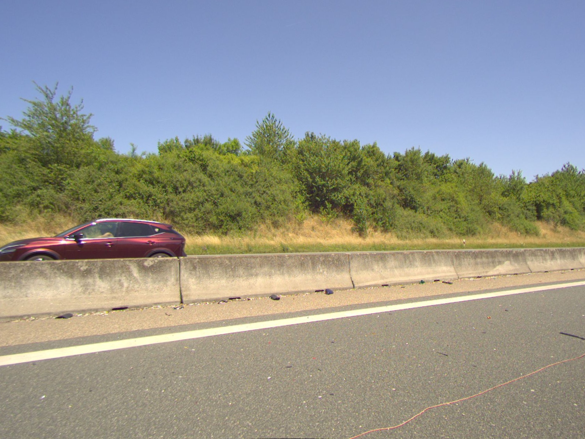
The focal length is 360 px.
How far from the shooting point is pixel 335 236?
30.5 metres

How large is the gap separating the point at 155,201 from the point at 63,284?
899 inches

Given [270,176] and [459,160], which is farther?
[459,160]

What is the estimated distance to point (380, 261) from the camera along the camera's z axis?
9238mm

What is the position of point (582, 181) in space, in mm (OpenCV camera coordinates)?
(60315, -7559, 74939)

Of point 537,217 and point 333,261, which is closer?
point 333,261

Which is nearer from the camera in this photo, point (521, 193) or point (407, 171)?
point (407, 171)

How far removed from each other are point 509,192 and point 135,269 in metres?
64.1

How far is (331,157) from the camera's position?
37478 millimetres

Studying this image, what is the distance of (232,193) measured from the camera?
30.3 meters

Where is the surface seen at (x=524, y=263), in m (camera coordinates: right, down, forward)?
(8.19, 1.49, 12.71)

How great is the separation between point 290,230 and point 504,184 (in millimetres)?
44835

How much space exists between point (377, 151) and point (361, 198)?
324 inches

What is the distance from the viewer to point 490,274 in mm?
11170

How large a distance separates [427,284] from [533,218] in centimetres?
6377

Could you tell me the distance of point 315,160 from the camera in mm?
35829

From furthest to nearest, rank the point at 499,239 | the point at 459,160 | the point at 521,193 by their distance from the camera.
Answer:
the point at 459,160
the point at 521,193
the point at 499,239

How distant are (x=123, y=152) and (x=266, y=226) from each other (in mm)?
14501

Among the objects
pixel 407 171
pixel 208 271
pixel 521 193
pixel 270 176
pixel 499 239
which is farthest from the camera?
pixel 521 193

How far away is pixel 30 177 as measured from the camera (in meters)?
25.0

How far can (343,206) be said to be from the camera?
131 ft

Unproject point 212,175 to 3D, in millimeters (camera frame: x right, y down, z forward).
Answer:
(-6959, -3714, 31371)

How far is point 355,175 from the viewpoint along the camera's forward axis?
42456 millimetres
